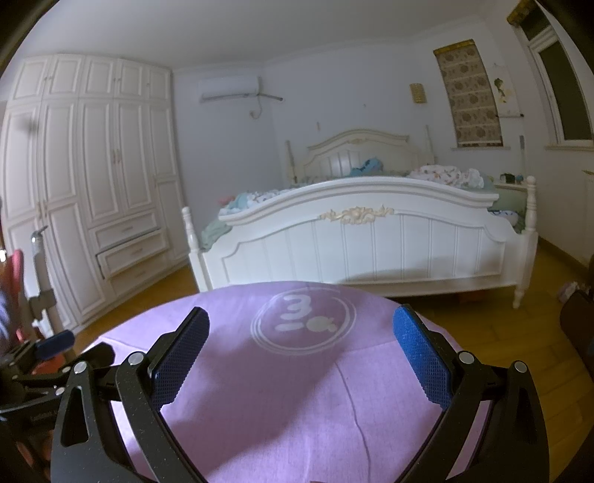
Question: Camera-to-surface at (243, 91) range?
Answer: ~101.3 inches

Question: Tell me how far it is between the surface at (243, 91) and the surface at (109, 252).
Answer: ~102.3 inches

Question: Is the surface at (287, 313) more in the foreground than the surface at (241, 434)?
Answer: no

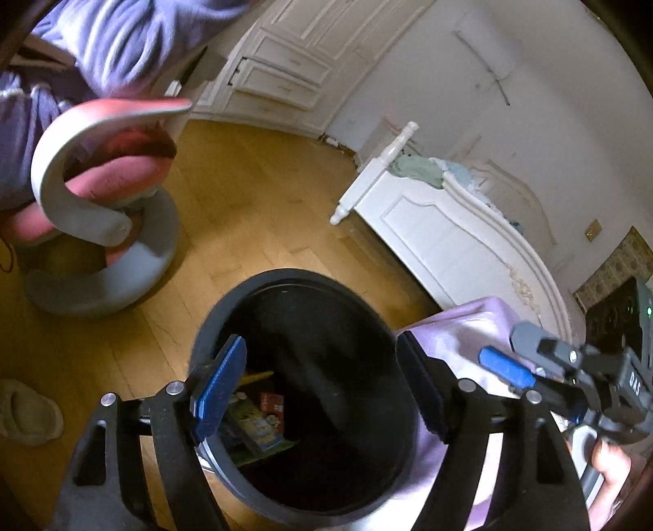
Question: Camera-to-surface at (396, 97) range?
Answer: ~86.4 inches

Question: Tell me how far it is between the surface at (414, 280) and the surface at (450, 207).
Answer: ~24.4 inches

Question: Is the surface at (292, 126) more in the foreground than the surface at (414, 280)?
Answer: no

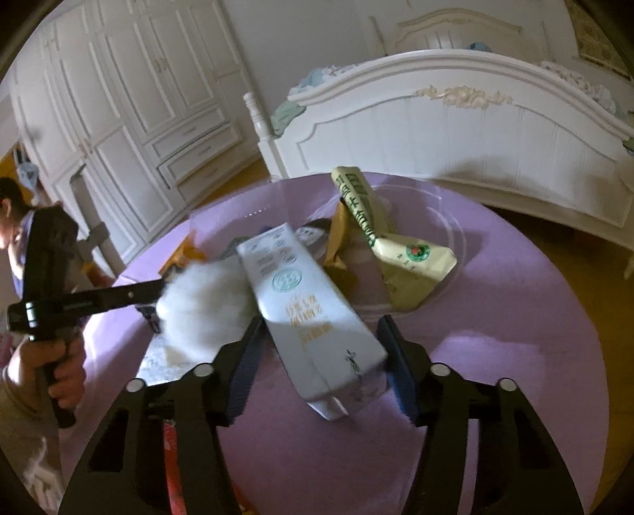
Question: Camera-to-surface at (216, 189) range?
Answer: ~84.7 inches

Question: Tell me how far it is between the surface at (490, 98) and the surface at (206, 201).
Answer: ~86.2 inches

Question: Is the surface at (385, 401) more in the foreground than the surface at (490, 98)?
Answer: yes

